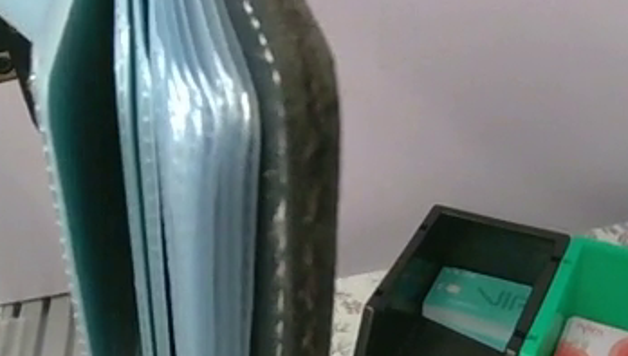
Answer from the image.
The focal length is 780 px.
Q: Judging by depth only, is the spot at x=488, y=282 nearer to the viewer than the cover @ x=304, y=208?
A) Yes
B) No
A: B
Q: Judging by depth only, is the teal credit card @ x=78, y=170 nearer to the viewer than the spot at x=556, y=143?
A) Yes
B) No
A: A
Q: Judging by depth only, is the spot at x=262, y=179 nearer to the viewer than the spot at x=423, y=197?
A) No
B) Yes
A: B
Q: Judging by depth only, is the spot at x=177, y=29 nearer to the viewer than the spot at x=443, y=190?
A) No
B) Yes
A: B
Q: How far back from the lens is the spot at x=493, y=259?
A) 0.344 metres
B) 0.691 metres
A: B
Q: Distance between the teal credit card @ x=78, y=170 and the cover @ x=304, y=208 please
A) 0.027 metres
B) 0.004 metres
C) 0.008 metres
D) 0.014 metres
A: A
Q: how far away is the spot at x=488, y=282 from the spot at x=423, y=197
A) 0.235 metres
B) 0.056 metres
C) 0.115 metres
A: C
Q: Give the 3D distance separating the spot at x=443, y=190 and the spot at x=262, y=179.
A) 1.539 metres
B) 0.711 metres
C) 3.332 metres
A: B
